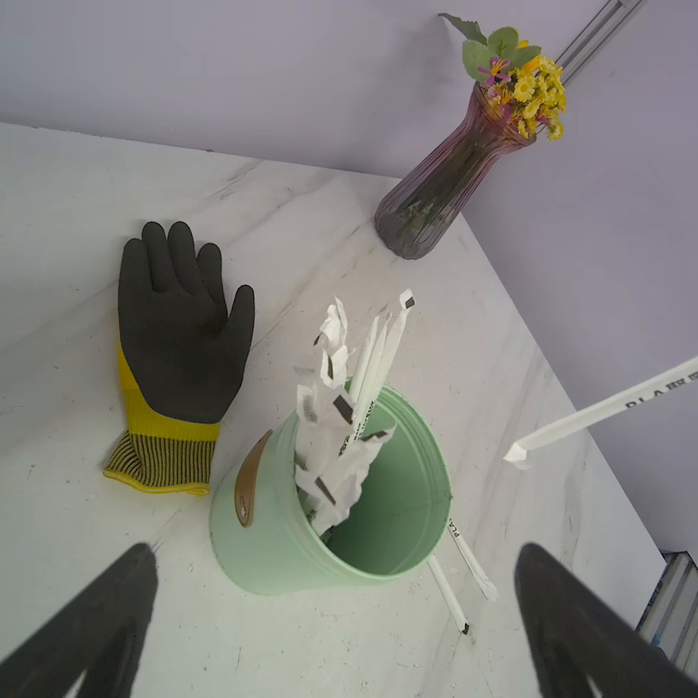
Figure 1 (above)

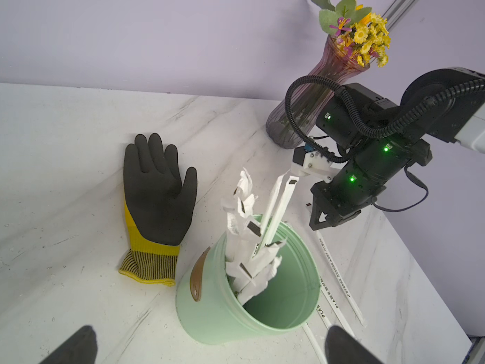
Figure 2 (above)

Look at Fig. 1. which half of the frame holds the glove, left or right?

left

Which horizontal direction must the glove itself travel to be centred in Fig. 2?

right

